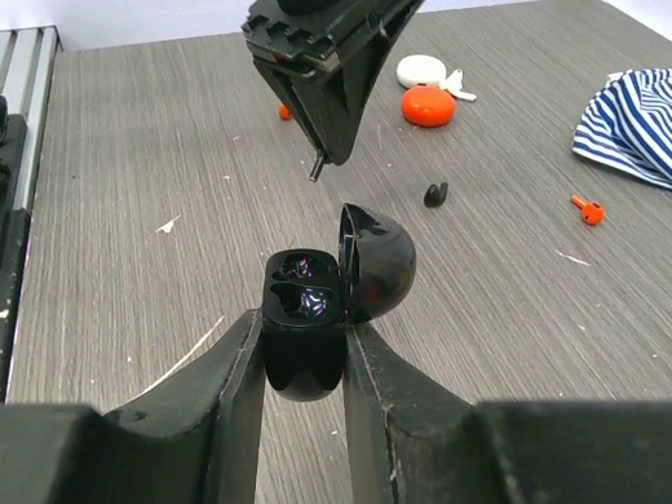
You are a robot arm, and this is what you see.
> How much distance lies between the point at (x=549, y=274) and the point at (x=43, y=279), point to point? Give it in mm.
Roughly 344 mm.
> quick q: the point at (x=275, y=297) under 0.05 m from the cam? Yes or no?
No.
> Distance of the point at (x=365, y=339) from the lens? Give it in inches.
Roughly 5 in.
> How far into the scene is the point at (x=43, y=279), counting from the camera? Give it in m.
Roughly 0.33 m.
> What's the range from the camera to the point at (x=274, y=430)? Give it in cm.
Roughly 27 cm.
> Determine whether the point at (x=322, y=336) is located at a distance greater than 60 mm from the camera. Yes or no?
Yes.
